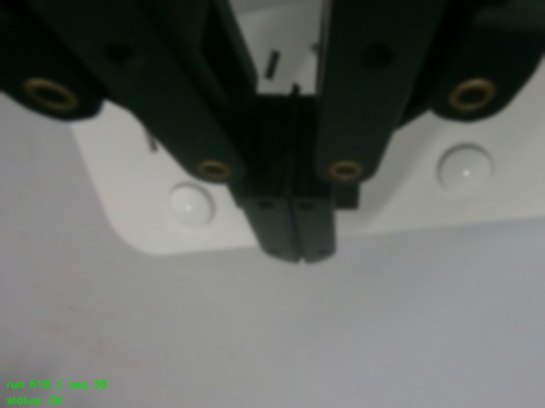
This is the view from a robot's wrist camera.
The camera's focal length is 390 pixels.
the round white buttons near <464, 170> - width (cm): 1.4
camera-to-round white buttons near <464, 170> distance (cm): 10.8
